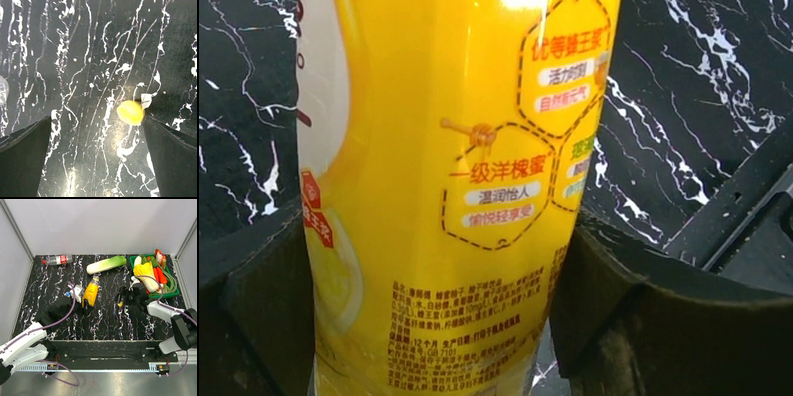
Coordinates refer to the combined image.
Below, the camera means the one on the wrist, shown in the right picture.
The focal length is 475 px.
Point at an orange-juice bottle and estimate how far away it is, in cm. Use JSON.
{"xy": [463, 116], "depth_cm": 7.1}
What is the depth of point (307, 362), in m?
0.117
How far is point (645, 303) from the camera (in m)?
0.070
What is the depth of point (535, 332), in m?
0.104
